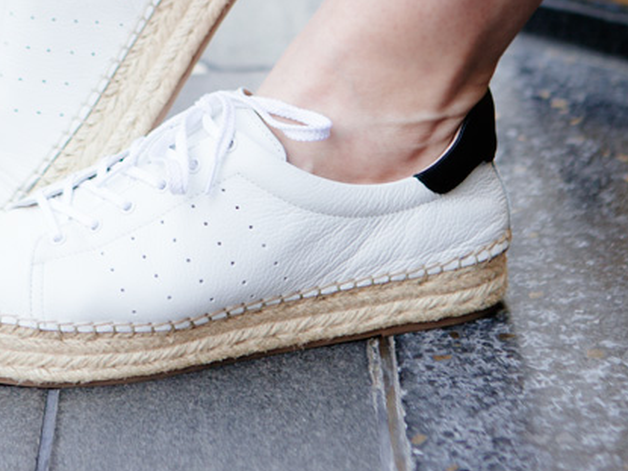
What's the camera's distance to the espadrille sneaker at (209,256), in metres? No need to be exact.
0.89 metres
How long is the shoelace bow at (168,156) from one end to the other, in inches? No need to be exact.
5 inches
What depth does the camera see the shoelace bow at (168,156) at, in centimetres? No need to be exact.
89 centimetres
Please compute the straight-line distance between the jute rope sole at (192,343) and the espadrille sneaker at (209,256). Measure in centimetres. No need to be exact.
4 centimetres
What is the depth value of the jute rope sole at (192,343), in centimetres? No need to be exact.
90 centimetres
